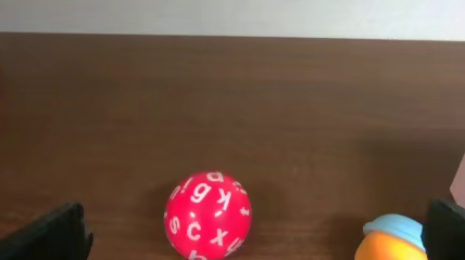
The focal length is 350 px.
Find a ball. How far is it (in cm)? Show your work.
Location: (209, 206)
Edges: (164, 216), (251, 216)
Span in pixels = 251 − 164 = 87 px
Real span ≈ 6.1 cm
Depth = focal length × real span ÷ span in pixels = 350 × 6.1 ÷ 87 = 24.5 cm
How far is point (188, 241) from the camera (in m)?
0.24
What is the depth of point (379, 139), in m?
0.38
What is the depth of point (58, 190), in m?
0.33
